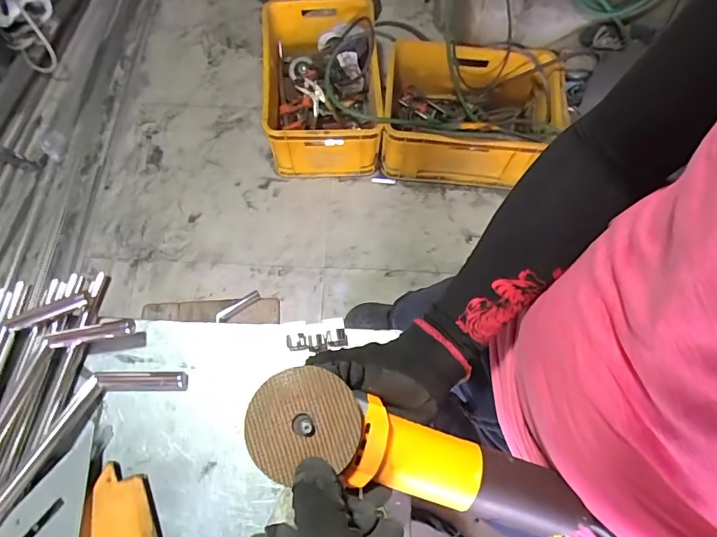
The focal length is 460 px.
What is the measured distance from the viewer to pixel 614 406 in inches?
11.94

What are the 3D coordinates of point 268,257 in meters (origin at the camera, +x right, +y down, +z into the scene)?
(-0.307, -0.039, 1.572)

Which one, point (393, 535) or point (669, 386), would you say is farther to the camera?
point (393, 535)

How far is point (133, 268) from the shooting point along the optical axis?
150.4 cm

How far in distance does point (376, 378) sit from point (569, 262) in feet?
0.652

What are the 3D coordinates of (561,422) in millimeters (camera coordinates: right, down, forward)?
(157, 119, 358)

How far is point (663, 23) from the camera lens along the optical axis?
144.8 cm

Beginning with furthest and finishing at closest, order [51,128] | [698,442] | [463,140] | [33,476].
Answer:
[51,128] → [463,140] → [33,476] → [698,442]

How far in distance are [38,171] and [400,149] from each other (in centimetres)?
128.0

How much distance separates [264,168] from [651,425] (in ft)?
5.085

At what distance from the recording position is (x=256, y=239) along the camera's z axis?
1.587 metres

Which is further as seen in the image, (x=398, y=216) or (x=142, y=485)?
(x=398, y=216)

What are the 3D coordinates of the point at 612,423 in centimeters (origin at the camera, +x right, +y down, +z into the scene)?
(16.7, 10.2, 30.5)

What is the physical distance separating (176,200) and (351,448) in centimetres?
149.2

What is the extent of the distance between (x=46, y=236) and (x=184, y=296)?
0.528 meters

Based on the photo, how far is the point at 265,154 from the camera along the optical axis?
1.714 m

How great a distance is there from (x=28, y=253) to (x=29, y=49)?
2.694ft

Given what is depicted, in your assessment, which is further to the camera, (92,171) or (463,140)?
(92,171)

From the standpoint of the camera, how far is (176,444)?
51.7 cm

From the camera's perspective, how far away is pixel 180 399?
53.4 centimetres

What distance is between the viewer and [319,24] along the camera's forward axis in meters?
1.666

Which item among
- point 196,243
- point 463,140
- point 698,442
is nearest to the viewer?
point 698,442

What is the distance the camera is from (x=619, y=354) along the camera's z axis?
0.971 ft
